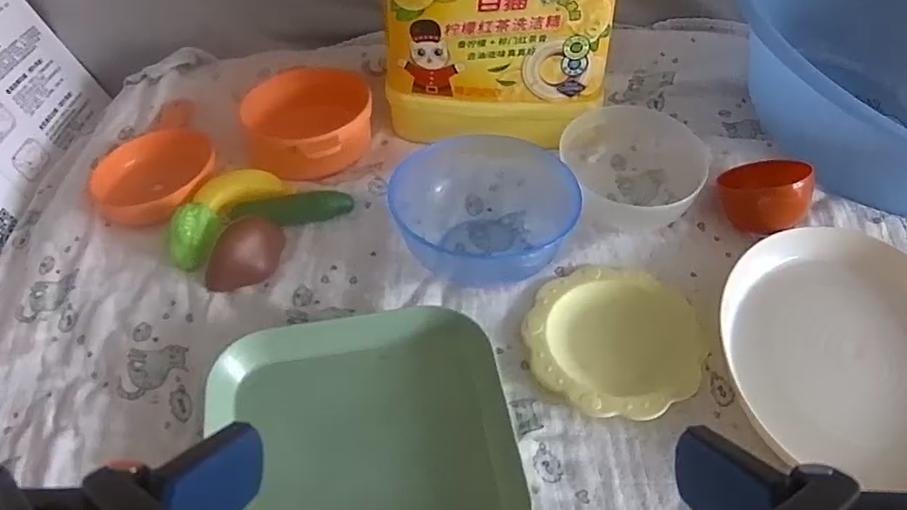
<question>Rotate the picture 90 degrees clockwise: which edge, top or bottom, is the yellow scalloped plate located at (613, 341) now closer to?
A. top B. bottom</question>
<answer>B.</answer>
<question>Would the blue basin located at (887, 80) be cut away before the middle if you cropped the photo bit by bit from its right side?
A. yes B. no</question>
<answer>A.</answer>
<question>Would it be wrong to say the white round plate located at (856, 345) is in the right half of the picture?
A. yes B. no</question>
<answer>B.</answer>
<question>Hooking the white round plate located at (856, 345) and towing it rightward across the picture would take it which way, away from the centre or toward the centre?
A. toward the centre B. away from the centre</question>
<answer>B.</answer>
